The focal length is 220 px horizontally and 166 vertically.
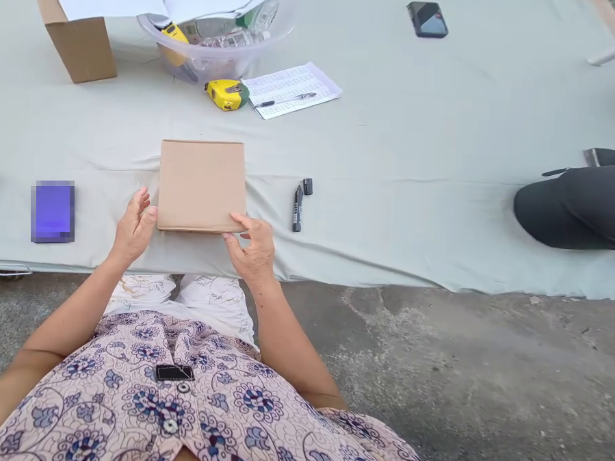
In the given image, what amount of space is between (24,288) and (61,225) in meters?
0.706

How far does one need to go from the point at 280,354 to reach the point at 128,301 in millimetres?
272

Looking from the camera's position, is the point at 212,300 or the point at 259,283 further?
the point at 212,300

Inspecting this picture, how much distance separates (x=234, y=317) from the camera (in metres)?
0.448

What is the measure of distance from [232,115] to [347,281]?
0.539 meters

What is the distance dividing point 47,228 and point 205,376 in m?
0.411

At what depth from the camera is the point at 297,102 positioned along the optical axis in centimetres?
59.1

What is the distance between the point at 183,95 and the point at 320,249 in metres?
0.558

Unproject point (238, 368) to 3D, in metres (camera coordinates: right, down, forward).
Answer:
(-0.066, 0.203, 0.255)

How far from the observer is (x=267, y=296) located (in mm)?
362

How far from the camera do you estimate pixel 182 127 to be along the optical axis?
1.443ft

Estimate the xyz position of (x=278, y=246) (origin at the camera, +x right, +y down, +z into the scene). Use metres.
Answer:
(-0.048, 0.045, 0.505)

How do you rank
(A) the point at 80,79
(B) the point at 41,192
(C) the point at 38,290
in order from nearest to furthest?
(B) the point at 41,192 → (A) the point at 80,79 → (C) the point at 38,290

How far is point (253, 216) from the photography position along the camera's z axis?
0.485 meters

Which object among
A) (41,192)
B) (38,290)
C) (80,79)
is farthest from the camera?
(38,290)

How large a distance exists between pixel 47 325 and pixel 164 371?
182 mm

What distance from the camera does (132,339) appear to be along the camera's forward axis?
218 mm

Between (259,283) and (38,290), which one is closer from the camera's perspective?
(259,283)

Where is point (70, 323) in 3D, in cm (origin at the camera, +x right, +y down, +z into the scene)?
(-27.6, 17.3, 19.1)

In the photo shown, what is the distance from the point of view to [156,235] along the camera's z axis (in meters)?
0.371

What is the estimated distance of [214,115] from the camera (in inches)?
18.97

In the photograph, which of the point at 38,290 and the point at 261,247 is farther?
the point at 38,290

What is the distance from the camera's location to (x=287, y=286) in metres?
1.000
